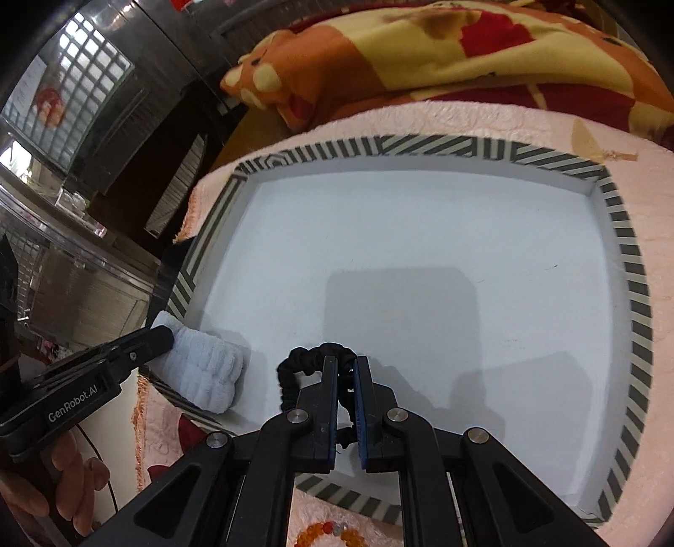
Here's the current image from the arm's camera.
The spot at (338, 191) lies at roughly 200 mm from the camera.
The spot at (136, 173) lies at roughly 265 mm from the camera.
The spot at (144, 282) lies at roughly 1576 mm from the camera.
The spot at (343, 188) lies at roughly 199 mm from the camera.
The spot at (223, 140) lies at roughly 504 mm from the camera.
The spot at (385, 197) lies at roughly 181 mm from the camera.
